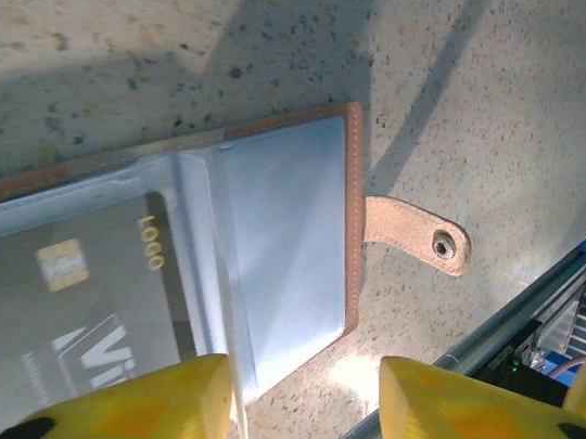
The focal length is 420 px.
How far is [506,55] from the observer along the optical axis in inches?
9.24

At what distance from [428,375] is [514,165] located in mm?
255

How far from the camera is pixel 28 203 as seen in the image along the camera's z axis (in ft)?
0.296

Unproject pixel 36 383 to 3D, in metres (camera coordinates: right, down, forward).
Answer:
(-0.060, 0.039, 0.099)

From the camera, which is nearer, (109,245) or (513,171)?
(109,245)

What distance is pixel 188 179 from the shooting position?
11.2 cm

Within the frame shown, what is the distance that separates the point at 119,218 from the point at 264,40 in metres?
0.067

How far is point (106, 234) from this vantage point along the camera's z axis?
0.102m

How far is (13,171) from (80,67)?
0.090 ft

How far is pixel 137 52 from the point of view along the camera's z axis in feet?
0.339

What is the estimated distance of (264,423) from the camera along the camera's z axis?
7.08 inches

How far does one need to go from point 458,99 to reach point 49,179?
18.8 centimetres

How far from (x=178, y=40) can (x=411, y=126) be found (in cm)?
11.7

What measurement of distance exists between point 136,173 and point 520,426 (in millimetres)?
94

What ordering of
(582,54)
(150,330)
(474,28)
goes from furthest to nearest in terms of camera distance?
(582,54) → (474,28) → (150,330)

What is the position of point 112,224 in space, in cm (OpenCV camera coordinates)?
(-4.4, 0.1, 10.2)

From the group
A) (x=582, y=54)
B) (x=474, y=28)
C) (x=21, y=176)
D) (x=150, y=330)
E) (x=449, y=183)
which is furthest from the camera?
(x=582, y=54)

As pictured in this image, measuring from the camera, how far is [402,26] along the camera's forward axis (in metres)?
0.167

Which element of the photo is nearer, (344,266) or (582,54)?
(344,266)

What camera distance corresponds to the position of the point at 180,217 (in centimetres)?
11.3

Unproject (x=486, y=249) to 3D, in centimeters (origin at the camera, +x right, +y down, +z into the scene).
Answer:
(13.8, 2.2, 29.8)

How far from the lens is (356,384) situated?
225 mm
